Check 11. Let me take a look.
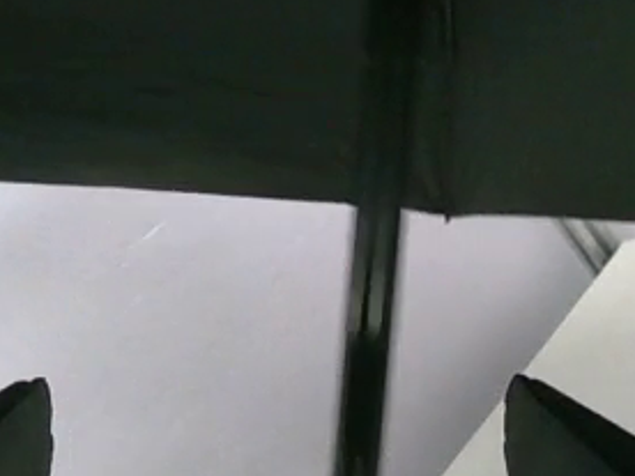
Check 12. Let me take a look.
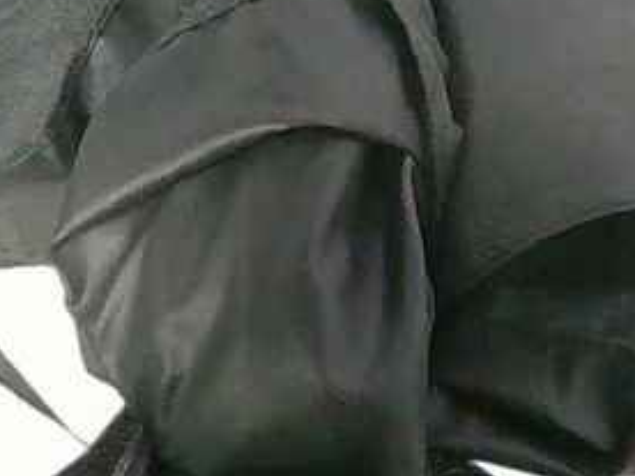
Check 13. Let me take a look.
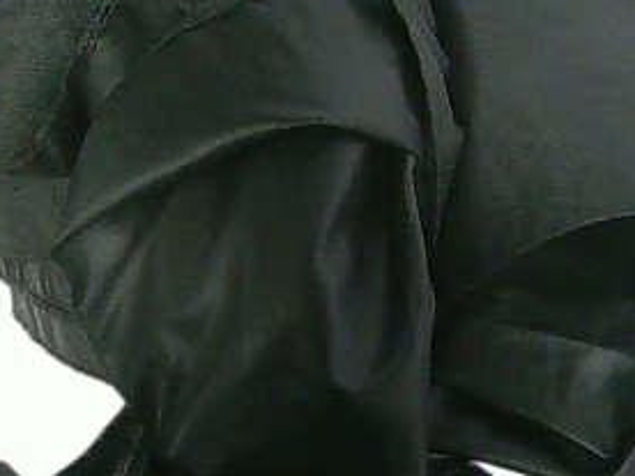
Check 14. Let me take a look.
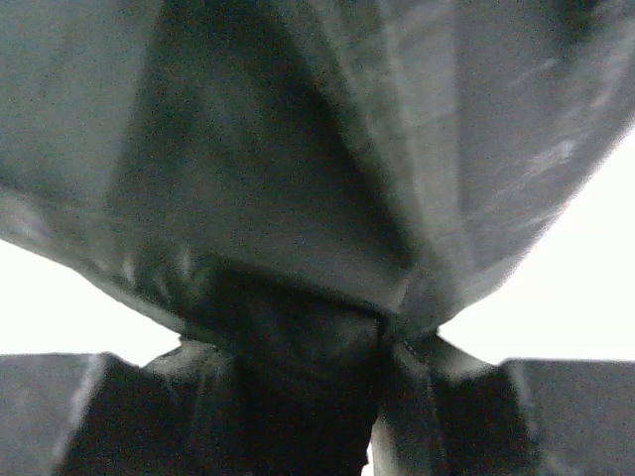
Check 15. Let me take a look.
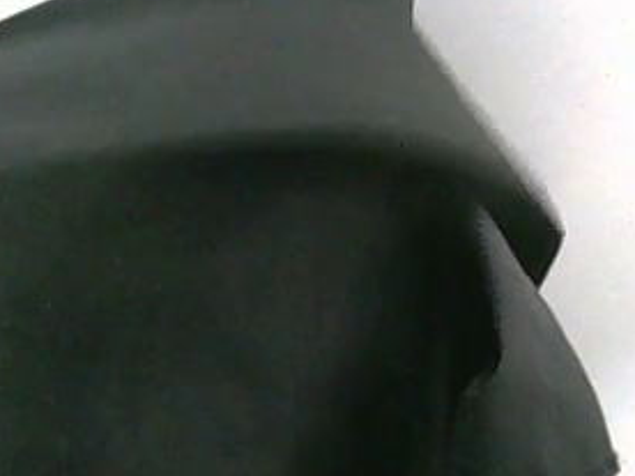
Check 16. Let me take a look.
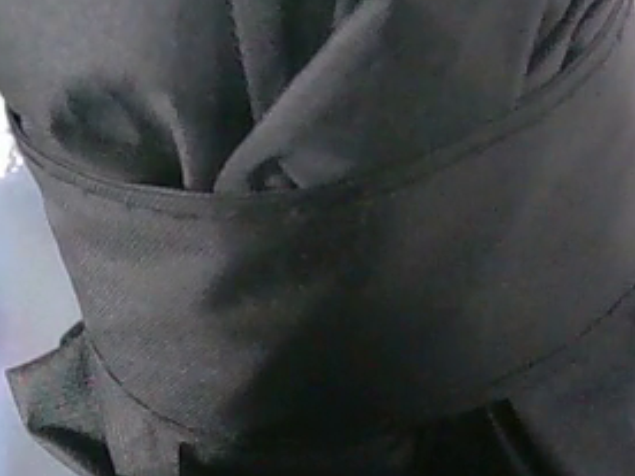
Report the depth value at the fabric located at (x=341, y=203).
0.083 m
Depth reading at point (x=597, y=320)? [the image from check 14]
0.183 m
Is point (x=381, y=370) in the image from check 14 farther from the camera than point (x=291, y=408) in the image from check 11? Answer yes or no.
no
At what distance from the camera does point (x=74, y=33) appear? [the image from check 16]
0.082 m
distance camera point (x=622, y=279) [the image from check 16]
0.108 m
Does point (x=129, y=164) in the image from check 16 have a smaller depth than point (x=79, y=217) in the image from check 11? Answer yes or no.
yes
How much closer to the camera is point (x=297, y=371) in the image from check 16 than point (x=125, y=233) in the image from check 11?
0.622 m
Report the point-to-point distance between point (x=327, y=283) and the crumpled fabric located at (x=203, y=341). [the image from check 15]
0.016 m
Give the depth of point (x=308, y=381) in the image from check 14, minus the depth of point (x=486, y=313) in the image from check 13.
-0.047 m
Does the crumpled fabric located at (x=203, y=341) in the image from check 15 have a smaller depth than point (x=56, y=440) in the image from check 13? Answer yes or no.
yes
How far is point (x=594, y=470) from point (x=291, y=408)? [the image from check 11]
0.682 m
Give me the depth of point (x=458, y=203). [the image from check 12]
0.131 m
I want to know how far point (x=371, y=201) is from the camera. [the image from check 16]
0.084 m
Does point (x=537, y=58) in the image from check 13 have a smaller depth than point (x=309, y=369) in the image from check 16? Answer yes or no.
no
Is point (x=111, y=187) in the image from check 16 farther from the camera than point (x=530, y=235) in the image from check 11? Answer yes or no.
no
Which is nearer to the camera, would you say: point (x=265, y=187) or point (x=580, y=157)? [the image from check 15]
point (x=265, y=187)
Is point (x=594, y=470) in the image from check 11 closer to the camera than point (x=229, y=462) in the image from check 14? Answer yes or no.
no
